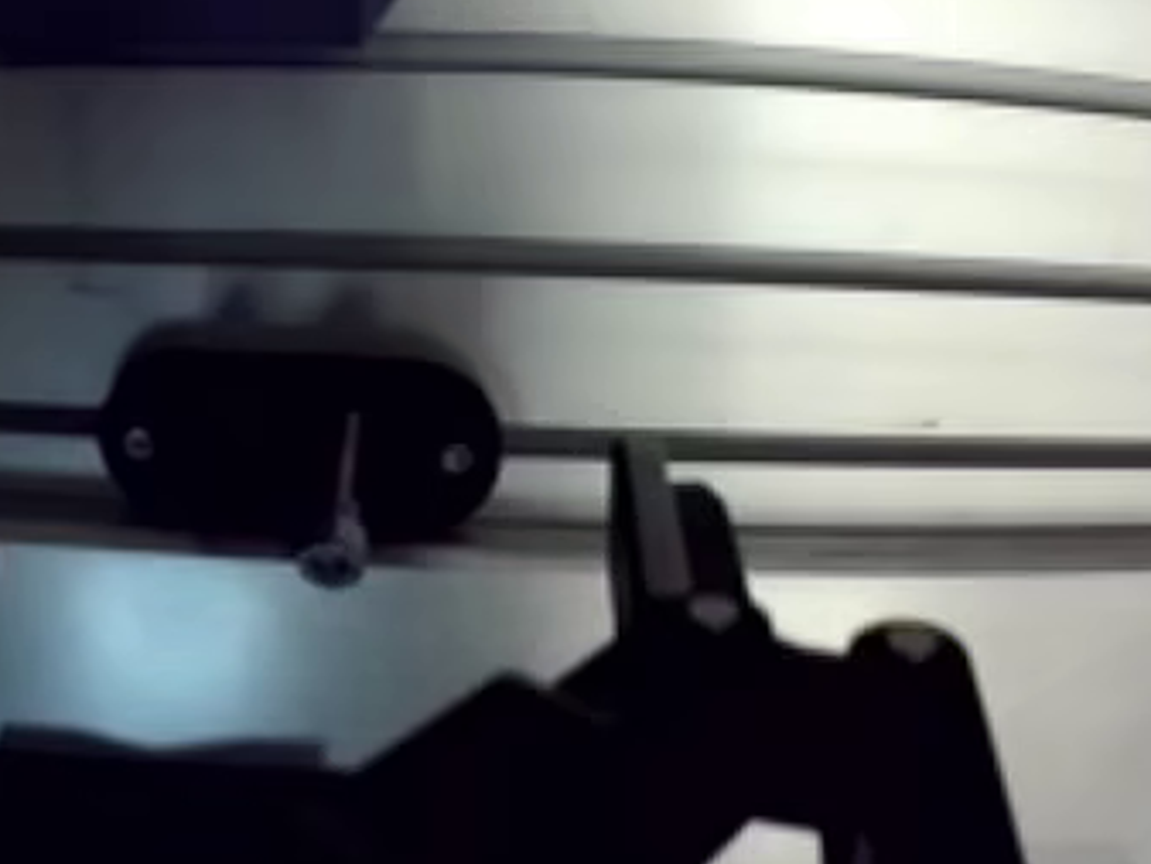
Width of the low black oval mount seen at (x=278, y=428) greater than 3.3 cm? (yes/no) yes
